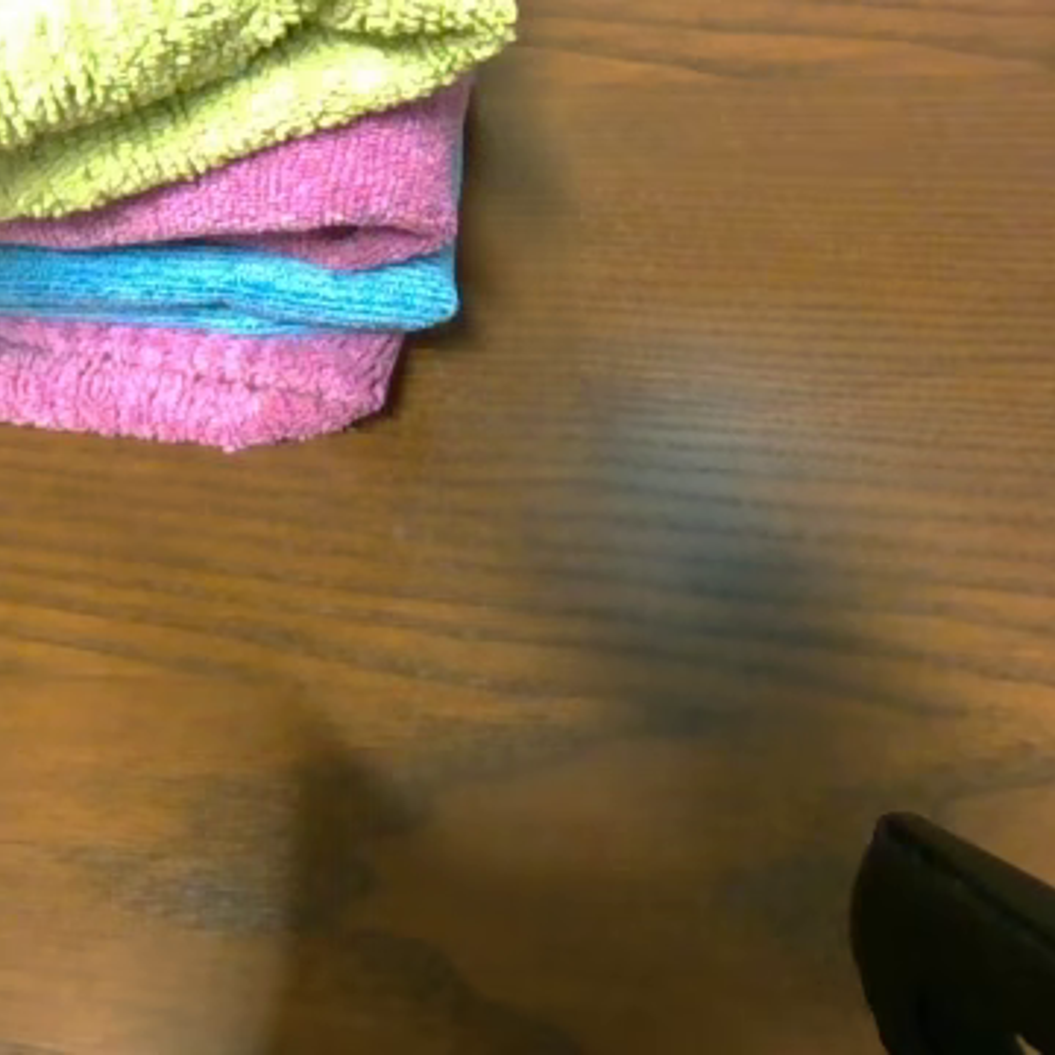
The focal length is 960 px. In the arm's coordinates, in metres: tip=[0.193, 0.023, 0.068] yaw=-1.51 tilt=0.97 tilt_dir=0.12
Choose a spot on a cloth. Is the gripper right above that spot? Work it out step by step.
Cloth: at (174, 385)
Spot straight below the gripper: (429, 945)
Error right in the picture ≈ -0.056 m
Error up in the picture ≈ 0.114 m
Picture right, in the arm's axes = (cos(yaw), sin(yaw)) = (cos(-1.51), sin(-1.51)) = (0.061, -0.998)
Picture up, in the arm's axes = (-sin(yaw), cos(yaw)) = (0.998, 0.061)
Move = error right · picture right + error up · picture up = -0.056 · (0.061, -0.998) + 0.114 · (0.998, 0.061) = (0.110, 0.063) m
New position = tip + move = (0.193, 0.023) + (0.110, 0.063) = (0.303, 0.086) m
Length of the move = √(0.110² + 0.063²) = 0.127 m
Lined up (within 0.02 m)? 0.127 ≥ 0.02, so no
